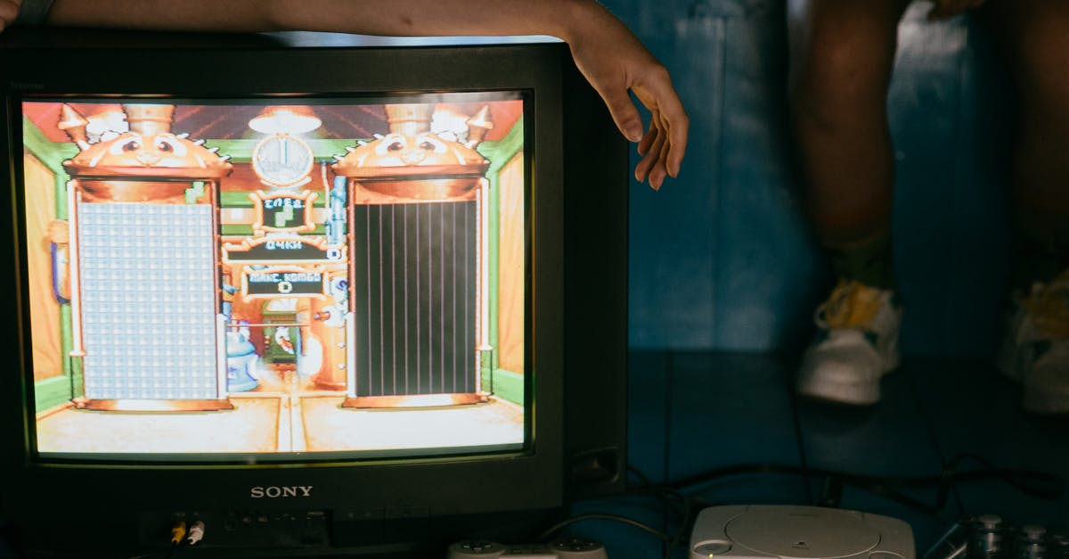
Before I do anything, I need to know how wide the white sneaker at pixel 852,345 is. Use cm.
9.9 cm
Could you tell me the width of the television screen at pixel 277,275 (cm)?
39.9 cm
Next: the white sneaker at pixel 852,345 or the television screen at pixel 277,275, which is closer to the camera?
the television screen
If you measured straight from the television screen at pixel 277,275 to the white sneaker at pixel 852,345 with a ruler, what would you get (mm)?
854 mm
